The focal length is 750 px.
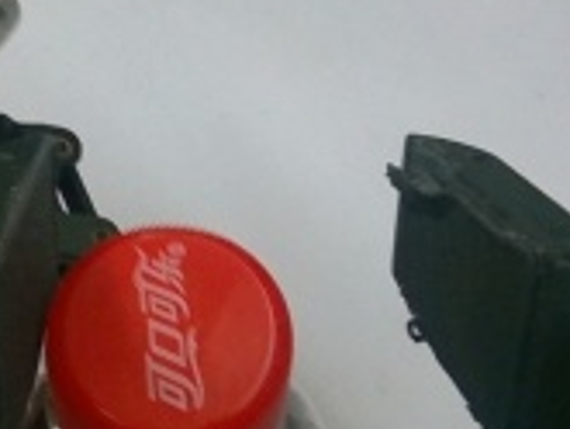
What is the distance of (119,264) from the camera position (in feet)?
0.29

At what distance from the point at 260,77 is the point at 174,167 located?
6.8 cm

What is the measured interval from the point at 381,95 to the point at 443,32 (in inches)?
2.22

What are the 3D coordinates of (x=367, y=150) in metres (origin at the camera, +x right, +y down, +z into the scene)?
(0.036, -0.030, 0.352)

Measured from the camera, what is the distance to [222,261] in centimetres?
9.2

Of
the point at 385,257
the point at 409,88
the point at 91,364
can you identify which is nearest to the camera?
the point at 91,364

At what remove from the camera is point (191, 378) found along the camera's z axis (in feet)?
0.27

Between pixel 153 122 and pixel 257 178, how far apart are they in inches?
2.21

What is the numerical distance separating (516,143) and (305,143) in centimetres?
9.6

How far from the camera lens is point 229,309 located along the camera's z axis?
0.288 ft

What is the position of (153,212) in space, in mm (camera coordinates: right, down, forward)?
(-57, -1, 322)

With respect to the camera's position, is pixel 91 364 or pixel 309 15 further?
pixel 309 15

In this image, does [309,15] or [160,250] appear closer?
[160,250]

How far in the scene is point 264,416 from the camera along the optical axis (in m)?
0.08

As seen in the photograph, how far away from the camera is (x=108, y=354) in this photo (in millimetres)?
82

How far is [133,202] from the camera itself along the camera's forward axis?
32.3 centimetres

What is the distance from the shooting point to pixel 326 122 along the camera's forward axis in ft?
1.17
